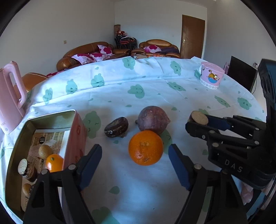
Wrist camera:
does the camera sit more than 10 inches from the pink tin located at (74, 134)
Answer in JSON.
Answer:
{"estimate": false}
need distance the pink tin located at (74, 134) to the orange located at (145, 147)
In inches, please. Answer in JSON.
Answer:
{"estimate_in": 4}
So how far away from us is the orange located at (145, 147) in this picture (inches)? Answer in JSON.
Answer:
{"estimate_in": 4}
Pixel (133, 43) to the purple passion fruit located at (152, 120), how far (inches)? Answer in JSON.
Answer:
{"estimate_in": 160}
how far behind the purple passion fruit located at (152, 120), depth-wise, is pixel (124, 134) (inches)? Answer in JSON.
Answer:
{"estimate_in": 1}
how far away is pixel (196, 43) from the camera in this shot
In inches, please. Answer in JSON.
Answer:
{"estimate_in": 106}
depth from camera for pixel (133, 43)
In inches, please. Answer in JSON.
Answer:
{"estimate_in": 124}
What's the camera's distance to the dark date-like fruit located at (116, 126) (inches)? Answer in JSON.
Answer:
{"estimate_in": 6}
